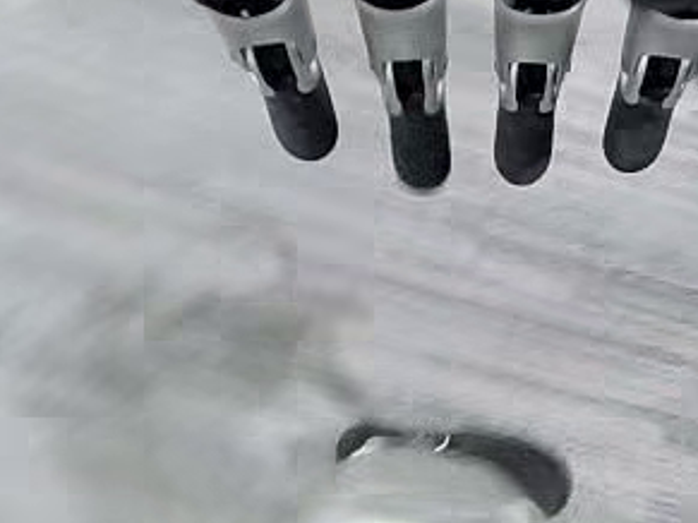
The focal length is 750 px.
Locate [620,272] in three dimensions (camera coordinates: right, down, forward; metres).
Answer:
(0.206, 0.008, 0.547)

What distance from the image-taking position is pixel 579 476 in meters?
0.514

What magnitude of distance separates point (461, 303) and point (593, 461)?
149mm

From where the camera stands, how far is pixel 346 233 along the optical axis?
0.570m

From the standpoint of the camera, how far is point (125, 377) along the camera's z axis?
21.98 inches

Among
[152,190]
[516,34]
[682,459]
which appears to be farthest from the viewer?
[152,190]

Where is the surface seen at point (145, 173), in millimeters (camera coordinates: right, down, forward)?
(-149, -65, 593)

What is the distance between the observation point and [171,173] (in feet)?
1.941

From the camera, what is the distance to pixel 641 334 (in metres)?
0.535

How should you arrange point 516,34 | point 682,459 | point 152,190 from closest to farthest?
point 516,34 < point 682,459 < point 152,190

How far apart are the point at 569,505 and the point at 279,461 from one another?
0.206m

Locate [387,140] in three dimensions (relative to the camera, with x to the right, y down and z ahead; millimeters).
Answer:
(31, -95, 587)

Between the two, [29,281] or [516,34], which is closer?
[516,34]

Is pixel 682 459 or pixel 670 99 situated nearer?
pixel 670 99

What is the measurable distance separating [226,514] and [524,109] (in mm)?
436

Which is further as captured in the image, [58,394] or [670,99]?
[58,394]

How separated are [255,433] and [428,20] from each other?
443 millimetres

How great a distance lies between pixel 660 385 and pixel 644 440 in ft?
0.140

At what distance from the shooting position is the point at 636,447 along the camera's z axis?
0.516 m

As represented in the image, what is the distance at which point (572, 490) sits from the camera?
51.2cm

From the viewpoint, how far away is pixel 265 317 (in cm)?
56.0

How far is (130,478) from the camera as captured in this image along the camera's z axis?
54.2 cm

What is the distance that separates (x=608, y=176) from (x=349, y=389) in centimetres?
25.9
